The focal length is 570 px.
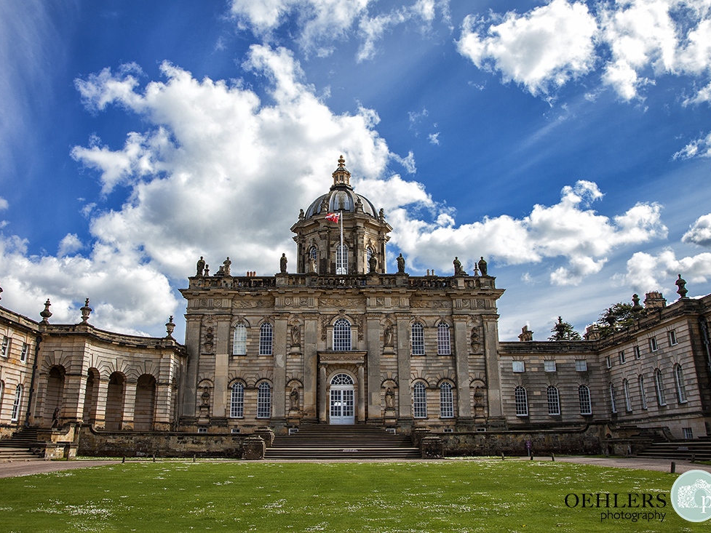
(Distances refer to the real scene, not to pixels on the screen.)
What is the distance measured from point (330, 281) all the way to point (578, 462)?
21.9 m

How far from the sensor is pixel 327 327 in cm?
4177

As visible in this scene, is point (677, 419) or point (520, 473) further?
point (677, 419)

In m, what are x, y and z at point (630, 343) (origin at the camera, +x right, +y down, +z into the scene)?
(18.98, 5.34, 39.88)

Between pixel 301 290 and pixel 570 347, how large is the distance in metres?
21.3

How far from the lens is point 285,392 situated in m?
40.3

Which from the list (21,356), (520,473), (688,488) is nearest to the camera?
(688,488)

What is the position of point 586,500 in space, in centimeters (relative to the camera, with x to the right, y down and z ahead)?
(541, 548, 1347)

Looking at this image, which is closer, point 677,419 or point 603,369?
point 677,419

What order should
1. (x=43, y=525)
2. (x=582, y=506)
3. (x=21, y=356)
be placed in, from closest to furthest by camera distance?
(x=43, y=525)
(x=582, y=506)
(x=21, y=356)

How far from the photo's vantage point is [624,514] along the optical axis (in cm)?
1168

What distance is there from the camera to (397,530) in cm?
996

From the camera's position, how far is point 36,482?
55.3ft

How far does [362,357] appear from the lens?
4065 cm

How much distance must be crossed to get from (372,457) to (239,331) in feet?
51.0

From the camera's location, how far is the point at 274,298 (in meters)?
42.3

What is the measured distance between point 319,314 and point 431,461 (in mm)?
16964

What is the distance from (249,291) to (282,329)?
3.83 m

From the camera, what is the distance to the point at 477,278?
4338 cm

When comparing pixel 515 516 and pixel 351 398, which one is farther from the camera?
pixel 351 398

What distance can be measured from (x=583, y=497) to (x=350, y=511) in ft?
18.3

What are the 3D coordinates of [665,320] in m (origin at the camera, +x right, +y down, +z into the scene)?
(18.48, 3.22, 34.52)

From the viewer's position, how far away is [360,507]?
40.7ft
